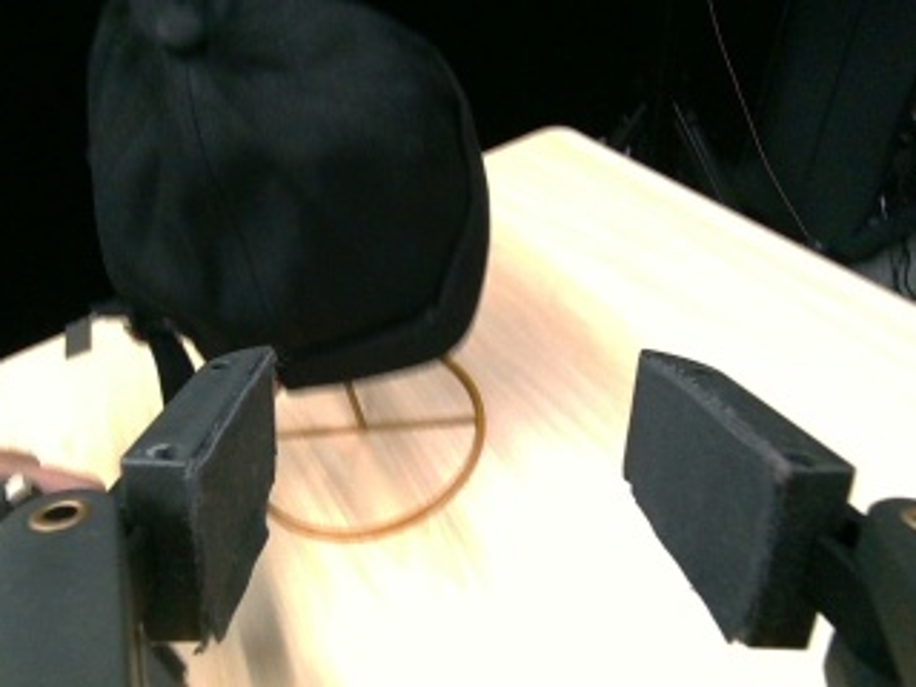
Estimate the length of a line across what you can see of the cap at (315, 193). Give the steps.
True size ≈ 14.9 cm
Endpoints: (93, 193), (485, 193)
Apparent size = 485 - 93 = 392 px
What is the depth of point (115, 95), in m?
0.232
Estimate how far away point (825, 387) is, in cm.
35.5
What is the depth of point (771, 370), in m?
0.371
